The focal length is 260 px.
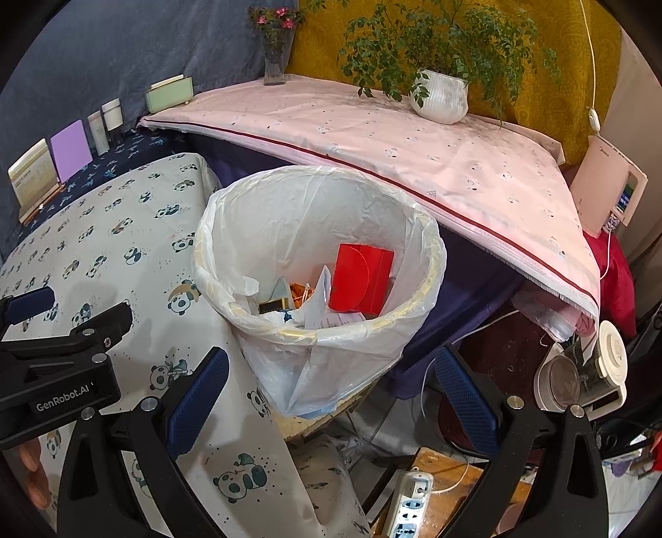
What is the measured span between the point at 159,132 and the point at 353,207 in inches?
33.55

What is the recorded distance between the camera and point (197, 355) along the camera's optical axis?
163 mm

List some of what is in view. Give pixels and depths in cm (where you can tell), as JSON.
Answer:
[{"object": "red envelope", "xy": [360, 282], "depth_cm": 33.4}, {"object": "appliance", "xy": [579, 373]}, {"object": "potted plant", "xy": [441, 95], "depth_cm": 45.7}, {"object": "flower vase", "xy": [275, 50]}, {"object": "power strip", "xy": [408, 501]}, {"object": "green box", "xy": [168, 95], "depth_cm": 60.7}]

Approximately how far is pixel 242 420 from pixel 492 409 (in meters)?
0.145

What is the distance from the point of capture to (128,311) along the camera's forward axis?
117 millimetres

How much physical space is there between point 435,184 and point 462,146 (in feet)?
0.803

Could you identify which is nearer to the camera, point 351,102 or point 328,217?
point 328,217

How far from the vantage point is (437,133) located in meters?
0.442

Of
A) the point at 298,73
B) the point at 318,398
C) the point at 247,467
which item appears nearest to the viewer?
the point at 247,467

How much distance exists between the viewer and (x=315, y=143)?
33.1cm

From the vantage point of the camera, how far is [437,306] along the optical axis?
1.864 feet

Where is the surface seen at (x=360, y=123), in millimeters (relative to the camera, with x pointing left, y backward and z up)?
(-55, -433, 299)

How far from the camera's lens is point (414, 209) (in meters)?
0.263

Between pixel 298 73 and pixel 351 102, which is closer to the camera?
pixel 351 102

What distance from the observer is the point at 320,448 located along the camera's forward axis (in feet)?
1.474

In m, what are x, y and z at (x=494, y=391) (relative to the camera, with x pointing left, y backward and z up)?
(-0.056, -0.070, -0.039)

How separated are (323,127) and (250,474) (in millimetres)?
463

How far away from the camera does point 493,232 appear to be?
23.8 centimetres
